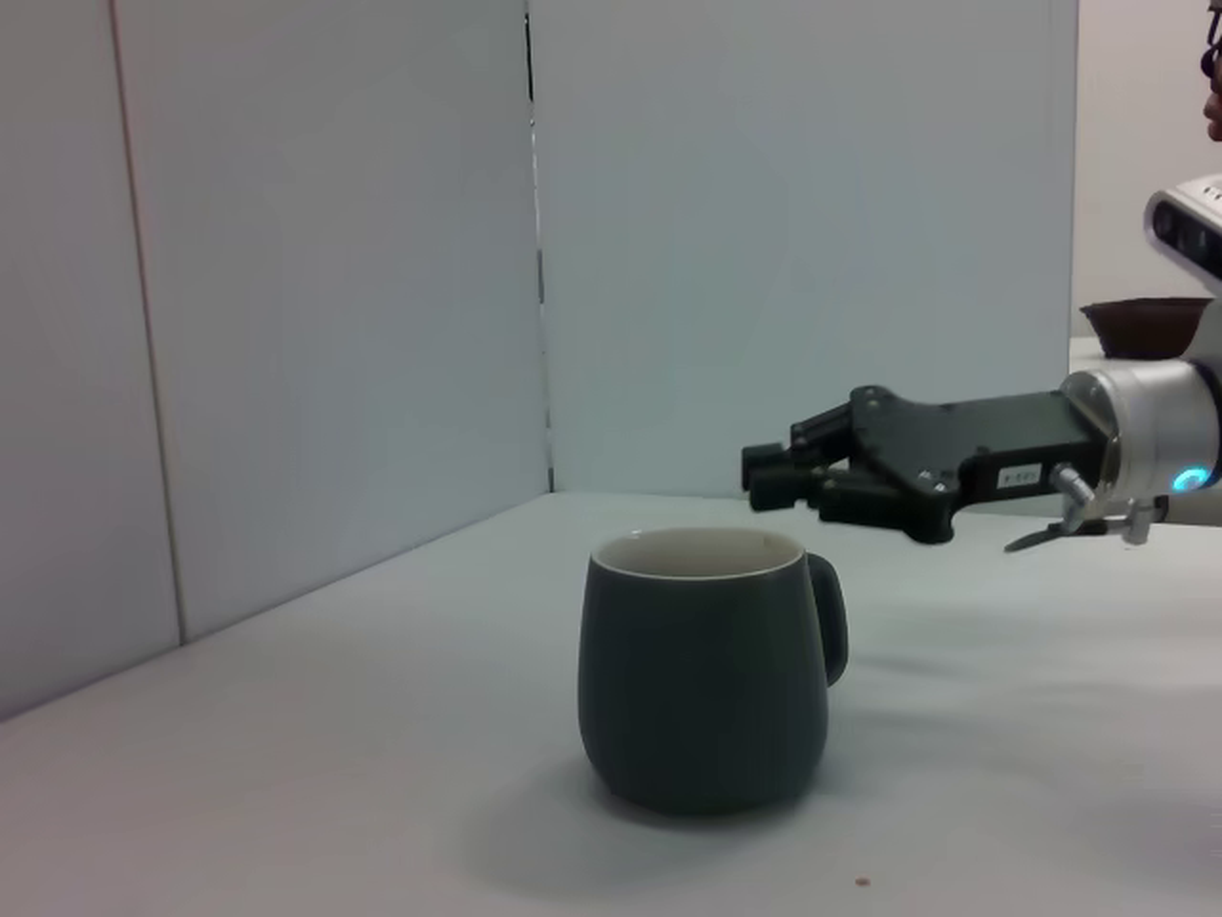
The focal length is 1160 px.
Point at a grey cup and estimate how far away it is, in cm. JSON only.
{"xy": [705, 669], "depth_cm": 39.8}
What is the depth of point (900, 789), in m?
0.42
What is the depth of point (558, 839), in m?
0.40
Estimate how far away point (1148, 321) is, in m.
1.98
